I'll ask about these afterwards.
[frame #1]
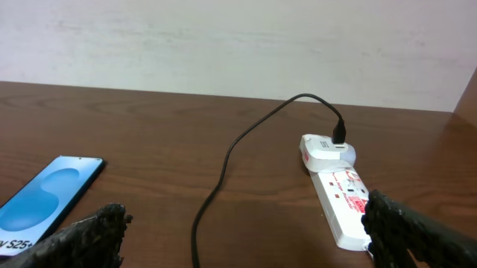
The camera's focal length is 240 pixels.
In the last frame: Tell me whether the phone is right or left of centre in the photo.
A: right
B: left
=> B
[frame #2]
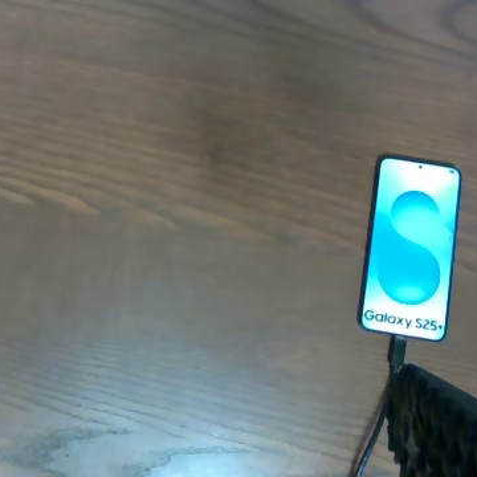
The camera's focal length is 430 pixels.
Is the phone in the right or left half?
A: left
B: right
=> B
